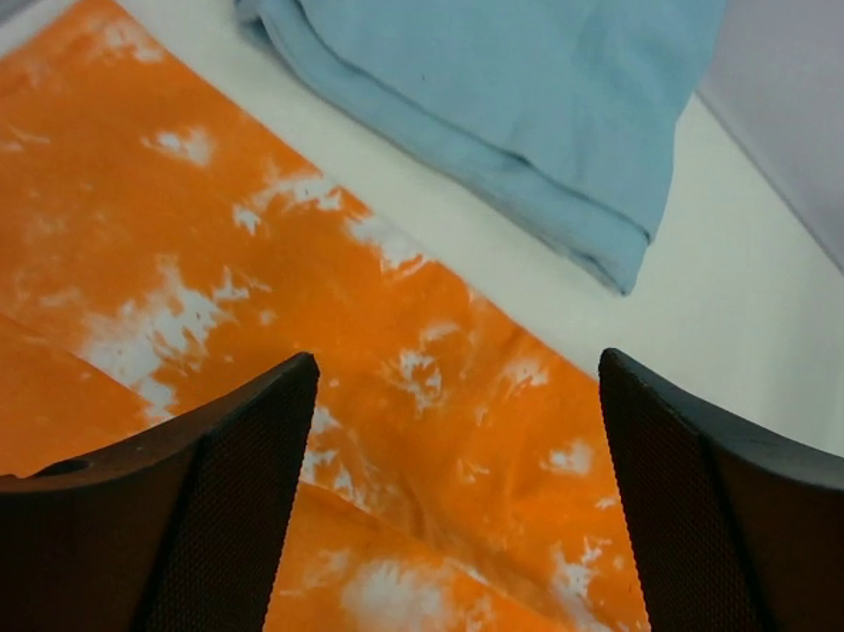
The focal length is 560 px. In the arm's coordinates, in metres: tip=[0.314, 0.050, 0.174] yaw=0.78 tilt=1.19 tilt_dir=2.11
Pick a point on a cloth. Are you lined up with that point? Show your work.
Cloth: pixel (537, 74)
Where the gripper would land if lowered straight down: (292, 394)
Error right in the picture ~ 0.144 m
Error up in the picture ~ 0.219 m
Picture right, in the arm's axes = (cos(yaw), sin(yaw)) = (cos(0.78), sin(0.78)) = (0.711, 0.703)
Picture up, in the arm's axes = (-sin(yaw), cos(yaw)) = (-0.703, 0.711)
Move = error right * picture right + error up * picture up = 0.144 * (0.711, 0.703) + 0.219 * (-0.703, 0.711) = (-0.052, 0.257) m
Goal = tip + move = (0.314, 0.050) + (-0.052, 0.257) = (0.262, 0.307) m
Distance to move = sqrt((-0.052)**2 + 0.257**2) = 0.262 m
Lined up (within 0.02 m)? 0.262 >= 0.02, so no
